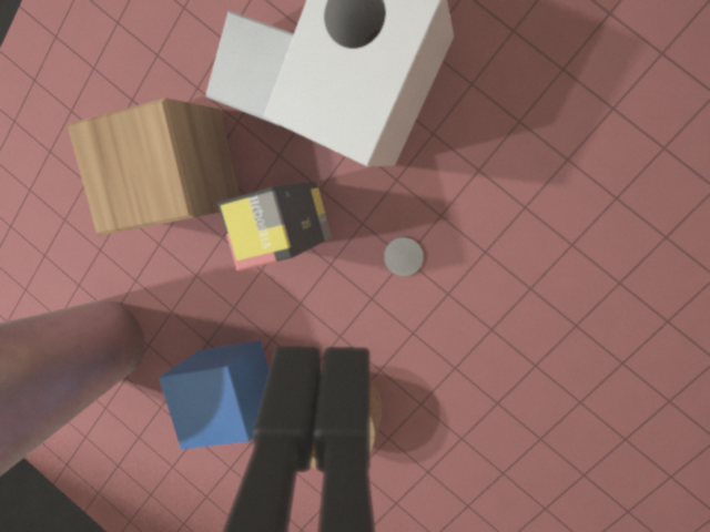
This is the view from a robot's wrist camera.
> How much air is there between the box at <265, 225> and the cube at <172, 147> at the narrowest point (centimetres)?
1.6 cm
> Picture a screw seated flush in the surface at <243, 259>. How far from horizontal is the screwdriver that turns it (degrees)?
90 deg
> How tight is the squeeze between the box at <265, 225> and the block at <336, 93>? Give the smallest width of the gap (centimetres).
2.3 cm
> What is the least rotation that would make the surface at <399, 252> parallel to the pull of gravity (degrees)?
90 deg
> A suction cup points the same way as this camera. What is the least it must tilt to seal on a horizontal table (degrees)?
17 deg
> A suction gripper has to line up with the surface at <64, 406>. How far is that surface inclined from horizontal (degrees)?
84 deg
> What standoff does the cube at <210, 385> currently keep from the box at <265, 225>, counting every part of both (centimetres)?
5.3 cm
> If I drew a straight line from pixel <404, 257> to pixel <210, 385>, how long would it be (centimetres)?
11.1 cm
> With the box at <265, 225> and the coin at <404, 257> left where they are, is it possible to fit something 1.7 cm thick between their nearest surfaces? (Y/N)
Y
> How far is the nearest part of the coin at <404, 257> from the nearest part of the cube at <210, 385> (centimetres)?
8.1 cm
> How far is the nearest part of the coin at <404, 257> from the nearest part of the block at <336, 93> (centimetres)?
3.4 cm
